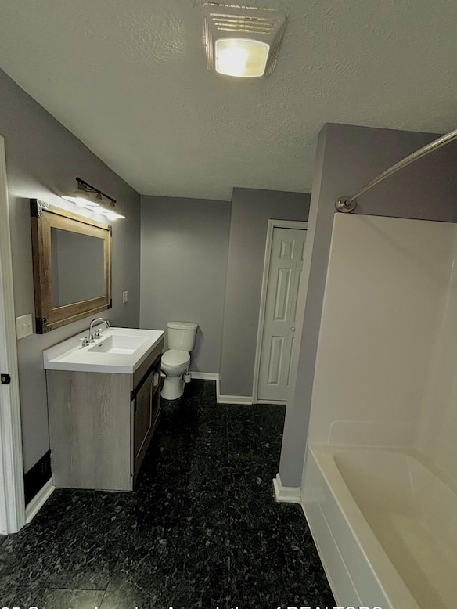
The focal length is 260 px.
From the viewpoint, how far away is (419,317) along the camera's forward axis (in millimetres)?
1580

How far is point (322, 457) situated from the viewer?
154cm

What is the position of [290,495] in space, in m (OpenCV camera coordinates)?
(0.42, 1.31, 1.73)

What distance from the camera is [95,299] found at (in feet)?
7.11

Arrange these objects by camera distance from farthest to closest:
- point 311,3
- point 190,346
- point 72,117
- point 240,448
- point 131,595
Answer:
point 190,346 > point 240,448 > point 72,117 > point 131,595 > point 311,3

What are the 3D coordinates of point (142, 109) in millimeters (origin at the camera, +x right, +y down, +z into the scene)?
(-452, -1018, 1377)

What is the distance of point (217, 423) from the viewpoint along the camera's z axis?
2.53 meters

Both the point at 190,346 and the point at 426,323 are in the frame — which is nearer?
the point at 426,323

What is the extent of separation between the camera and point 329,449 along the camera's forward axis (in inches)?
63.4

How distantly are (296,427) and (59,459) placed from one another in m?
1.56

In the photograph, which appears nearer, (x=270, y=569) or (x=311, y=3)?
(x=311, y=3)

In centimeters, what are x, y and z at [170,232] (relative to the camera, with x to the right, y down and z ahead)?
(-72, -89, 327)

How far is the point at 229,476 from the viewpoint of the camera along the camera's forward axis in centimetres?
188

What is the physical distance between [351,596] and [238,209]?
280 cm

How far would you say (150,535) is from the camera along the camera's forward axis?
142 centimetres

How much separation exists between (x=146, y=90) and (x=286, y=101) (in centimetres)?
66

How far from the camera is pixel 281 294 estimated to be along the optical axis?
2.87 m

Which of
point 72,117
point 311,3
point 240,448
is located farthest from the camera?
point 240,448

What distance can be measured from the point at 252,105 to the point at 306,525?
2380 mm

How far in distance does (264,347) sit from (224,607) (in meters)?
2.06

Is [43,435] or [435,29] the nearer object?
[435,29]

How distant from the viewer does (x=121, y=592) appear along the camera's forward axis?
3.79 ft

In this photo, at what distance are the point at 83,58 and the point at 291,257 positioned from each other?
7.30 feet
